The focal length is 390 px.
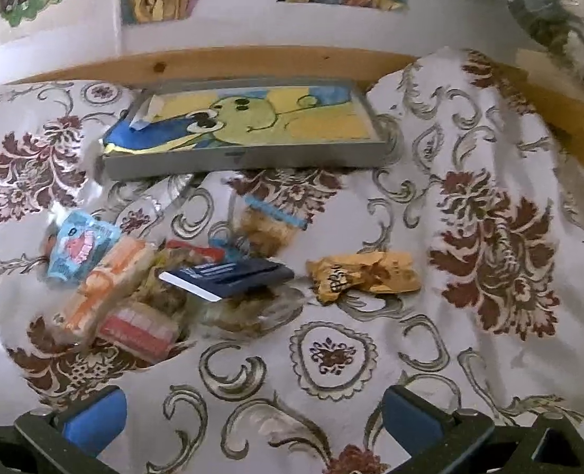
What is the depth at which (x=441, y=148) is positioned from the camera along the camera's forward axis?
41.8cm

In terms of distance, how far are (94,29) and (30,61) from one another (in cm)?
15.8

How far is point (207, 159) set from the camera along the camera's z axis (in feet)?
1.494

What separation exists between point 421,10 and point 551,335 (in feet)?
2.109

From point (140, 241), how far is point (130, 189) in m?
0.130

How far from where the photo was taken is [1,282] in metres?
0.331

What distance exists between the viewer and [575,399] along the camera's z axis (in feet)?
0.699

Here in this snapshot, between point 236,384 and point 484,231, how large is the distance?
263mm

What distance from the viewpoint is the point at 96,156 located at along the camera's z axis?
19.29 inches

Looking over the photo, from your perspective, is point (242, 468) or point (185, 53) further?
point (185, 53)

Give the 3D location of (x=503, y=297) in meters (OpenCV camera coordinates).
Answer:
(0.182, 0.045, 0.302)

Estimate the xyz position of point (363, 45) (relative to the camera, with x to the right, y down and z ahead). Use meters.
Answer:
(0.139, -0.364, 0.679)

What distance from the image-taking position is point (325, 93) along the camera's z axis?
642 millimetres

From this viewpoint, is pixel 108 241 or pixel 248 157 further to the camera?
pixel 248 157

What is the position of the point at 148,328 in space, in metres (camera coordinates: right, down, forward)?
(-0.114, 0.071, 0.294)

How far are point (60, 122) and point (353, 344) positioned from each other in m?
0.496

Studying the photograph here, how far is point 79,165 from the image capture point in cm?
47.1

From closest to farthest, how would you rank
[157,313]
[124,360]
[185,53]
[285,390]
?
1. [285,390]
2. [124,360]
3. [157,313]
4. [185,53]

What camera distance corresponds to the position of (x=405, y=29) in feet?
2.175

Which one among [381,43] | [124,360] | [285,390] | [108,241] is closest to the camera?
[285,390]

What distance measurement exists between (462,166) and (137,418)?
0.387 metres

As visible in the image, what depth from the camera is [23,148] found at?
443 millimetres

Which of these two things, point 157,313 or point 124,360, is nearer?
point 124,360
